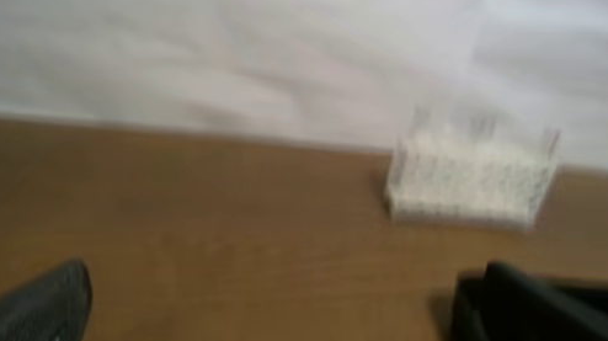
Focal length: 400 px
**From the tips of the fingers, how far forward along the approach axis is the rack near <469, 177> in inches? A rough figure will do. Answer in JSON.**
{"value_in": 13}

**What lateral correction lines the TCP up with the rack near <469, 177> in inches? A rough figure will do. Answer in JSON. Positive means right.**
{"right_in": 8}

